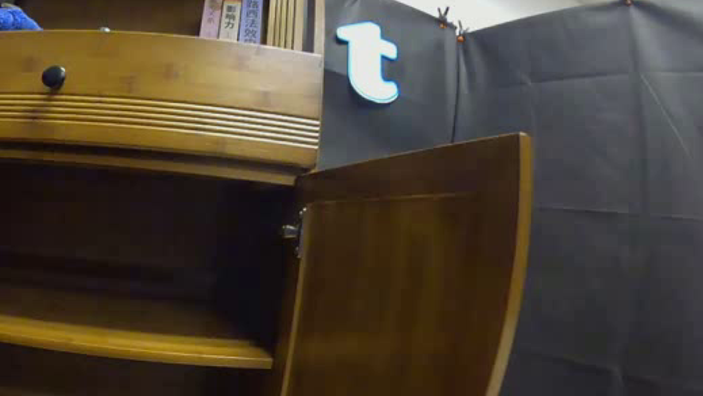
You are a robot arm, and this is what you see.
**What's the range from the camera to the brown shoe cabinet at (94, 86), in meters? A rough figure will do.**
0.38m, roughly.

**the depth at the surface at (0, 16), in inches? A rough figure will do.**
That's 14in.

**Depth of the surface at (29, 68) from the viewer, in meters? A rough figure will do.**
That's 0.35m.

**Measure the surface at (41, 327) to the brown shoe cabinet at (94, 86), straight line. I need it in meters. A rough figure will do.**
Around 0.32m.

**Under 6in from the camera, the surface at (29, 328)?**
no

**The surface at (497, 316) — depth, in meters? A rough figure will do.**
Close to 0.21m.

